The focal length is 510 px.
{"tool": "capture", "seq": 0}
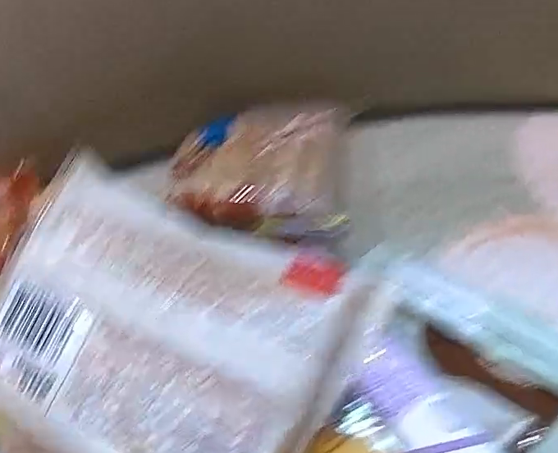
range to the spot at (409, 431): 0.138m.
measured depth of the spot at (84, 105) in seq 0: 0.248m.
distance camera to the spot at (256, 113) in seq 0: 0.218m.
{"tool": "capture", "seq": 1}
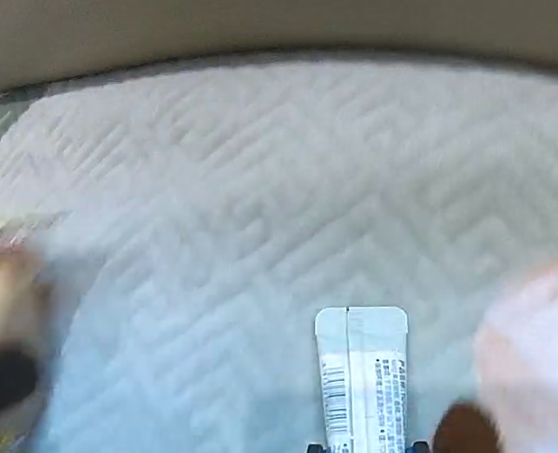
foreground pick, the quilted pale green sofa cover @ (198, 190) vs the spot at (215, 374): The spot at (215, 374).
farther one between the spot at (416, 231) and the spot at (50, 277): The spot at (50, 277).
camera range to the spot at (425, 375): 0.107m.
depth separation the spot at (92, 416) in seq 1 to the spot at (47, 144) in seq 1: 0.066m.
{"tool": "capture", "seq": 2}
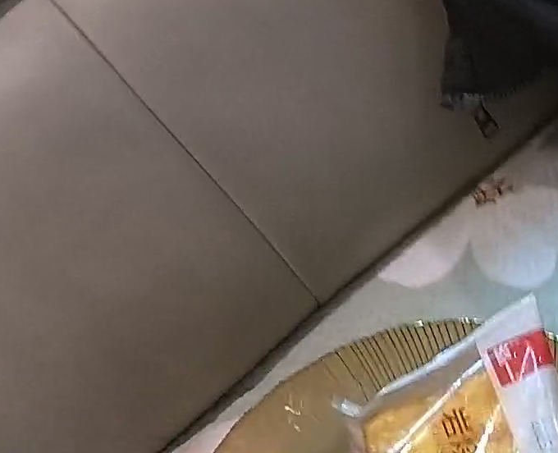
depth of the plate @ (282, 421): 0.271m.
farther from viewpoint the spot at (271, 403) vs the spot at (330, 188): The spot at (330, 188).
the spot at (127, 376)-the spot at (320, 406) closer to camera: The spot at (320, 406).
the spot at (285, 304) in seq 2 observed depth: 0.360m.
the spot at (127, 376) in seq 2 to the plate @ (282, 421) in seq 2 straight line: 0.122m.
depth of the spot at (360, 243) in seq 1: 0.127m.
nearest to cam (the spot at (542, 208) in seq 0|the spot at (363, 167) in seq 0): The spot at (542, 208) in seq 0.
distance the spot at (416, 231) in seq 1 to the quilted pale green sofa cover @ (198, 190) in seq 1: 0.066m.
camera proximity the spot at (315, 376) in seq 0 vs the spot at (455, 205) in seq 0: The spot at (315, 376) in seq 0.
